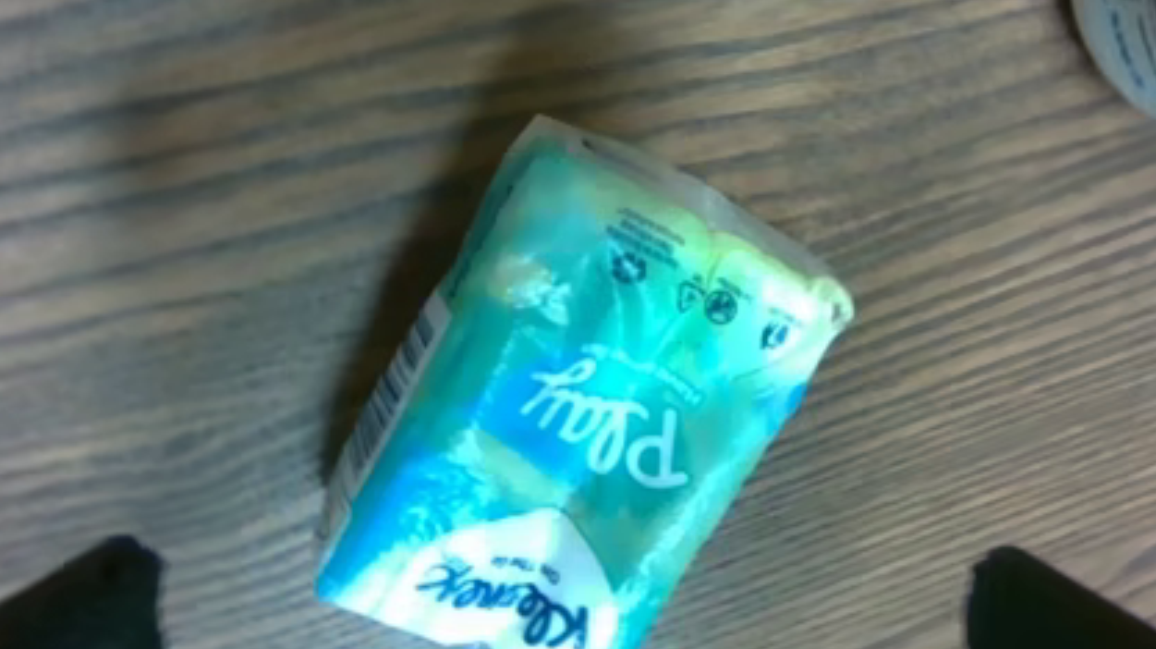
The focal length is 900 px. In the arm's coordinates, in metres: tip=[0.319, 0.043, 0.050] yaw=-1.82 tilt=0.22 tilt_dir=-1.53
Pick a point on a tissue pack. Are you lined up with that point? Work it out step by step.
Tissue pack: at (583, 417)
Spot straight below the gripper: (553, 477)
Offset right in the picture ≈ 0.003 m
Offset up in the picture ≈ 0.007 m
Picture right, in the arm's axes = (cos(yaw), sin(yaw)) = (cos(-1.82), sin(-1.82)) = (-0.247, -0.969)
Picture up, in the arm's axes = (-sin(yaw), cos(yaw)) = (0.969, -0.247)
Move = offset right × picture right + offset up × picture up = 0.003 × (-0.247, -0.969) + 0.007 × (0.969, -0.247) = (0.006, -0.005) m
New position = tip + move = (0.319, 0.043) + (0.006, -0.005) = (0.325, 0.038) m
Length of the move = √(0.006² + (-0.005)²) = 0.008 m
Lined up (within 0.02 m)? 0.008 < 0.02, so yes
